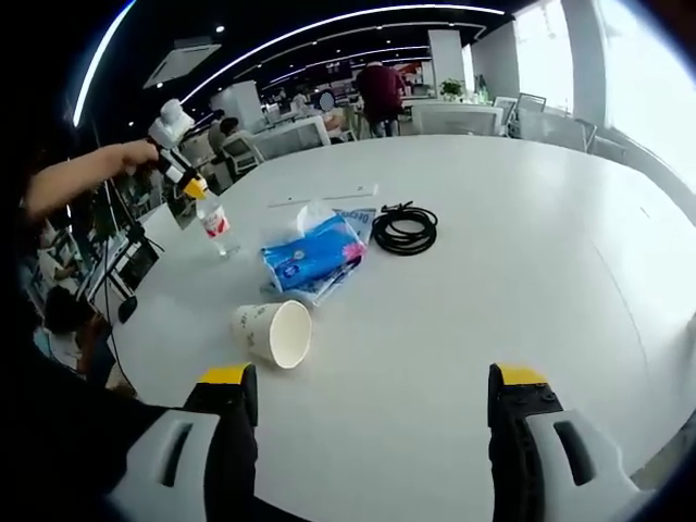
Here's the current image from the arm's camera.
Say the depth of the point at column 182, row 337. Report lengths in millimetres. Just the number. 309
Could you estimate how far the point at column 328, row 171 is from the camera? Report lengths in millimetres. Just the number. 726
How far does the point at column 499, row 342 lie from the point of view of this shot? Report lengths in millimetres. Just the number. 224
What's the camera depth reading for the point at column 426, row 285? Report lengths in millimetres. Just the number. 306
